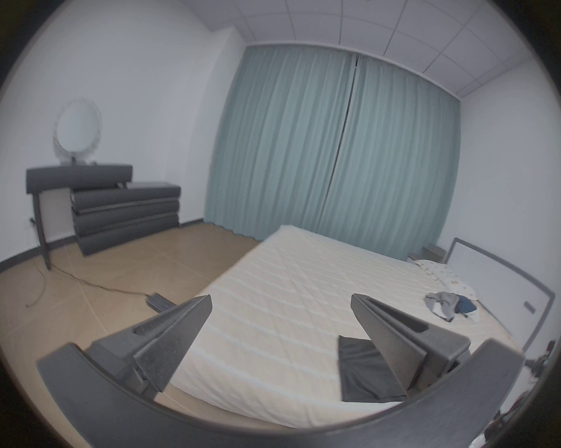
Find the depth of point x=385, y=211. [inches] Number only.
62.6

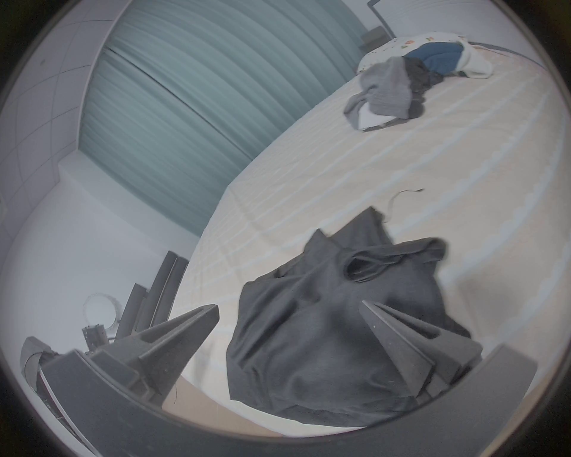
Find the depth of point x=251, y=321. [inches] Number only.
8.5

